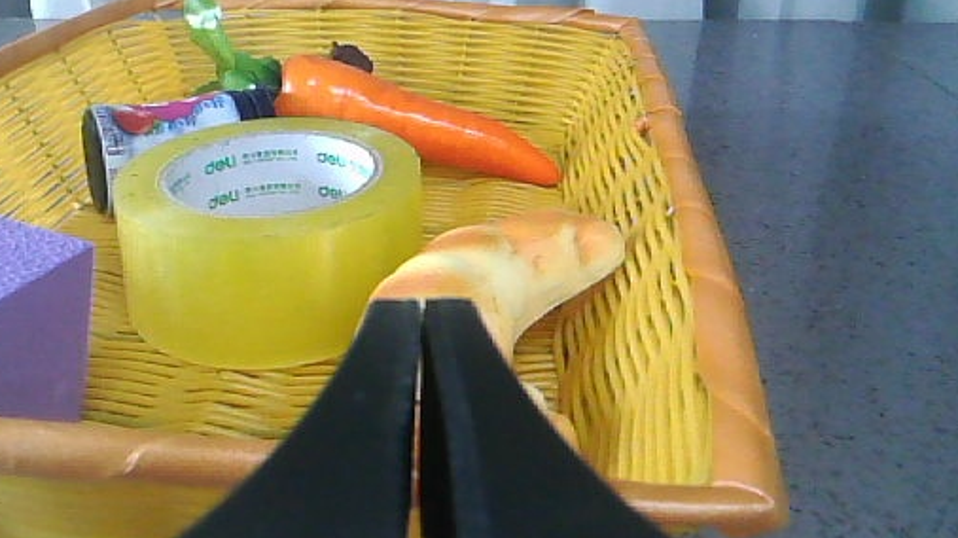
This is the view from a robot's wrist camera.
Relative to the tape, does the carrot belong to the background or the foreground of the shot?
the background
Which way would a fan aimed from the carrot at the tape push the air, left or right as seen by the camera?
left
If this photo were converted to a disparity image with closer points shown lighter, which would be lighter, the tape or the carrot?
the tape
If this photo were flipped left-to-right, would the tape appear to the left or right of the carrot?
right
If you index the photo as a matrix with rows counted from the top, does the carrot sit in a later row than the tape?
no
